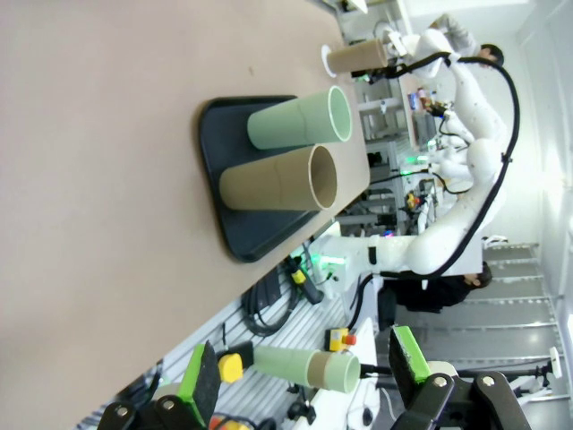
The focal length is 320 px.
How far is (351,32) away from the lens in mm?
3347

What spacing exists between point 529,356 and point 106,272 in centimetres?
398.9

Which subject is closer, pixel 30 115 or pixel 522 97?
pixel 30 115

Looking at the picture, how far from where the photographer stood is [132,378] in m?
0.33

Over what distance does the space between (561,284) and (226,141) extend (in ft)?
16.20

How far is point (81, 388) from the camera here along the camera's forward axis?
27.1 centimetres

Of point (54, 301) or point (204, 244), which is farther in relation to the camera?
point (204, 244)

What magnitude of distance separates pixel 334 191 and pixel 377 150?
2195 millimetres

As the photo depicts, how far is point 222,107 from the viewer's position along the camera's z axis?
48.6 cm

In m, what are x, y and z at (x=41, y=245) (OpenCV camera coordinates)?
(-0.241, 0.024, 0.256)

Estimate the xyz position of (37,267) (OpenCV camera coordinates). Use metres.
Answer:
(-0.244, 0.046, 0.250)

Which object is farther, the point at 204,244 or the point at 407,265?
the point at 407,265

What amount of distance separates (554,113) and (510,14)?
1436 mm

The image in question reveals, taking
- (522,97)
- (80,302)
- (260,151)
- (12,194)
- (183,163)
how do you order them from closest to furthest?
(12,194) → (80,302) → (183,163) → (260,151) → (522,97)

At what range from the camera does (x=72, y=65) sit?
0.907 feet

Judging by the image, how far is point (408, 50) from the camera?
2.940 ft

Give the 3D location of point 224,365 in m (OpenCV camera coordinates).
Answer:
(-0.129, 0.297, 0.618)

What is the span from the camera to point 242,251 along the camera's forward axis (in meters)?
0.52

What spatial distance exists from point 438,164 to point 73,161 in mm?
2273

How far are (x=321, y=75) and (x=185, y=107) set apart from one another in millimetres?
504

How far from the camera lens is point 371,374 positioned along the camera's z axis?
67.0cm

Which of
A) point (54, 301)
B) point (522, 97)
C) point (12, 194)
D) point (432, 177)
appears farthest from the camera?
point (522, 97)

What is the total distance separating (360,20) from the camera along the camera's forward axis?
3.25m
